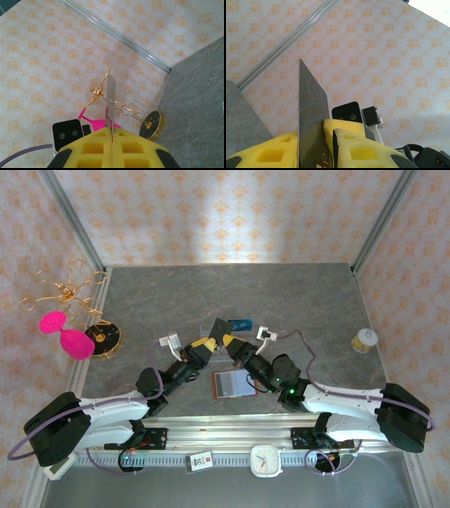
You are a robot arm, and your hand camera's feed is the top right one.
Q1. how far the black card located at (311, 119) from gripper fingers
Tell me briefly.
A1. The gap is 0.013 m.

